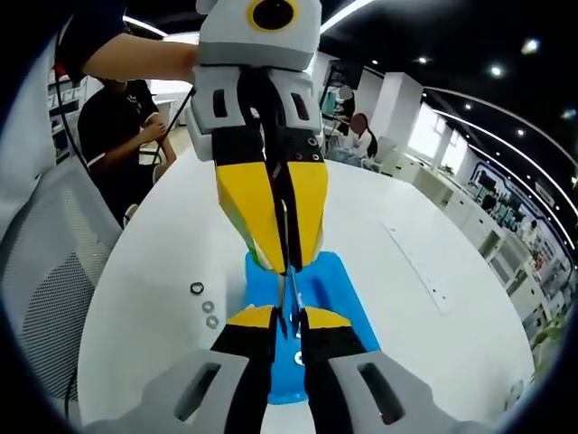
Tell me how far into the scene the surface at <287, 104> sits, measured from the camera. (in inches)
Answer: The camera is 3.7 in from the surface at <287, 104>.
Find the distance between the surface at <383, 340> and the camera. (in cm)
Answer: I'd estimate 20.5 cm.
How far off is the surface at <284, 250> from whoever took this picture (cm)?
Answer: Close to 7.6 cm.
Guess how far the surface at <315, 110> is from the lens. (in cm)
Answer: The surface at <315, 110> sits about 9.9 cm away.
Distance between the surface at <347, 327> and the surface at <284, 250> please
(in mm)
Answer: About 48 mm, straight-line.
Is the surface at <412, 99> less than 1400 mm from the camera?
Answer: No.
